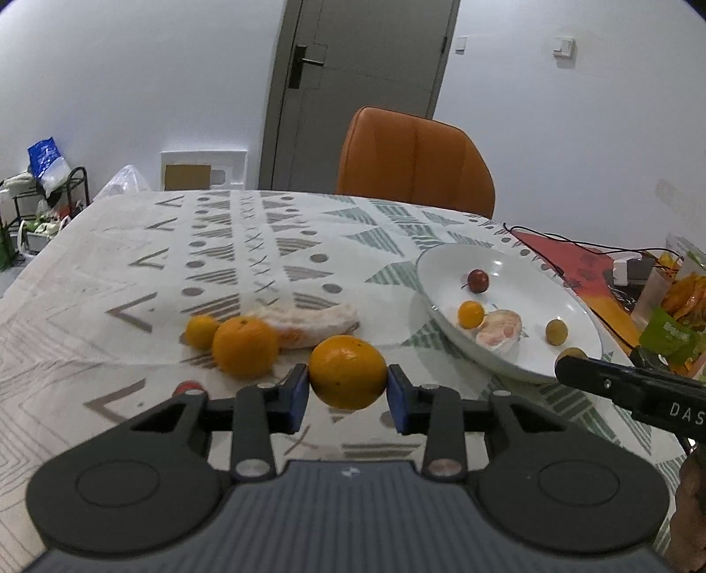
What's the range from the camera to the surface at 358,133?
about 0.681 meters

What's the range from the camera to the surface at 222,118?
about 1.356 meters

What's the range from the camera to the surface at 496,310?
about 0.299 meters

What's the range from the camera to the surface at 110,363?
about 0.178 meters

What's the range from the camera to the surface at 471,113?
about 1.301 meters

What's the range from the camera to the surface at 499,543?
about 0.037 meters

